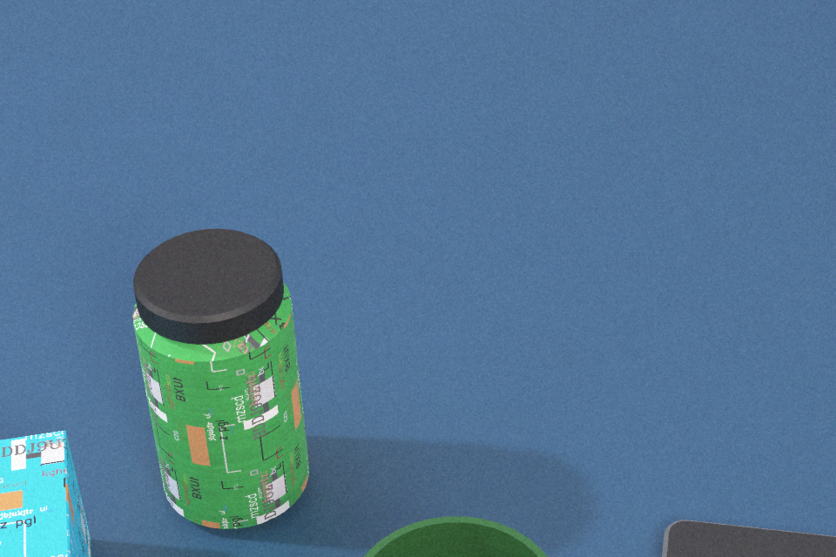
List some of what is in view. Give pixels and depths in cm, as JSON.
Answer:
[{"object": "jar", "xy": [221, 377], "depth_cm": 67.8}]

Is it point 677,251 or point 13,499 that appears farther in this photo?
point 677,251

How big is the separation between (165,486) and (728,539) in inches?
9.63

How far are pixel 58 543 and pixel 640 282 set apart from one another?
34.6 cm

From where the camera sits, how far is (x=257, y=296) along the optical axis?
0.671 m

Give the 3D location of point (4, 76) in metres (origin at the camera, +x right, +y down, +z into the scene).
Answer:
(-0.254, -0.124, 1.038)

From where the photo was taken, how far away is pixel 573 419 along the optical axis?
0.788 meters

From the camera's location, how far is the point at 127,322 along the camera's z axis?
2.800 feet

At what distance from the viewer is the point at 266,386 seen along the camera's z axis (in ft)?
2.272

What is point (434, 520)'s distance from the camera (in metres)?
0.613

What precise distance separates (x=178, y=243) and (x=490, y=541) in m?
0.188

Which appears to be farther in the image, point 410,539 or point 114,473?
point 114,473

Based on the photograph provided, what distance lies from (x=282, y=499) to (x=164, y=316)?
0.115 meters

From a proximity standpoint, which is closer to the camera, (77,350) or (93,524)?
(93,524)

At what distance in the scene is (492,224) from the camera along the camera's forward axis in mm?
906

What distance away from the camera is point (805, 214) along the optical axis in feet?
2.966

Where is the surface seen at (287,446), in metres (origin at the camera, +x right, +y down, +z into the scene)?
(-0.056, 0.072, 0.723)

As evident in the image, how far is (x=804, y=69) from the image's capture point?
3.329 feet
